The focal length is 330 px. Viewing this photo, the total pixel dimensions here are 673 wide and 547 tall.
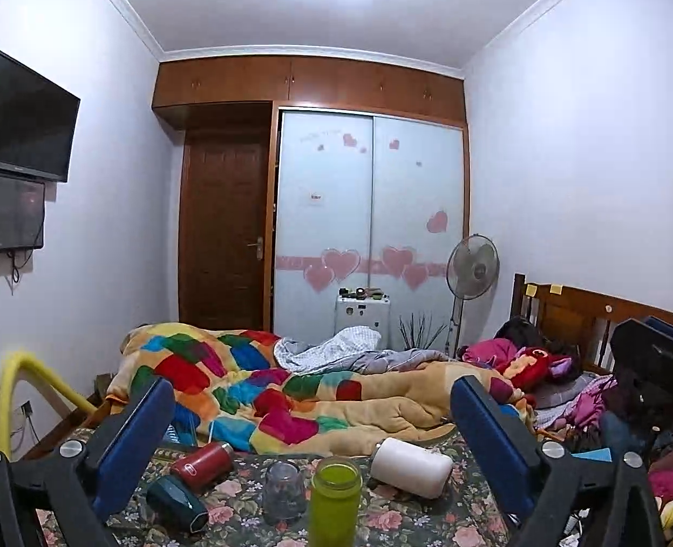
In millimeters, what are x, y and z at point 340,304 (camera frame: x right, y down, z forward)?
(29, 204, 2167)

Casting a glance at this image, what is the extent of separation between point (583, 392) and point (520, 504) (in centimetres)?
132.8

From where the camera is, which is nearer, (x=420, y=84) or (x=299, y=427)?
(x=299, y=427)

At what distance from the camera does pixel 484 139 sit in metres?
2.214

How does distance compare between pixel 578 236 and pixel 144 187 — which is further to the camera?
pixel 144 187

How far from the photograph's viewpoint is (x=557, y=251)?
4.862ft

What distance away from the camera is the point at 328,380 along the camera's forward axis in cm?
107.2

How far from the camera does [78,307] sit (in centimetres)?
140.5

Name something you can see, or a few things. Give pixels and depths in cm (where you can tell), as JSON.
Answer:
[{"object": "red bottle", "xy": [200, 462], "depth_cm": 47.2}, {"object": "clear glass", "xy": [283, 492]}, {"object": "green cup", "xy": [333, 510], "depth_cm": 31.5}, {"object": "white cup", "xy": [412, 469], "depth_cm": 47.6}, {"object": "dark teal cup", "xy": [177, 501], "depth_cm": 36.2}, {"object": "patchwork quilt", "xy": [285, 400], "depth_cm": 93.5}]

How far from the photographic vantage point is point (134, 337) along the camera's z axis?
1.116m

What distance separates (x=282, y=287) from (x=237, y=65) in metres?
1.831

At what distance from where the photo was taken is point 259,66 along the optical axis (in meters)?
2.214

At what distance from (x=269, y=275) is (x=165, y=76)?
189.2 cm

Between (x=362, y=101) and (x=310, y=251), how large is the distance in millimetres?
1247

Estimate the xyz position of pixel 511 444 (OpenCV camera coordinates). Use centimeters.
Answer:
(5.4, 5.1, 8.1)

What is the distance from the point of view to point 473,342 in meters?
2.367

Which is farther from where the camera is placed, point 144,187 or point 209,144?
point 209,144

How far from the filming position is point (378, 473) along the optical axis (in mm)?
501
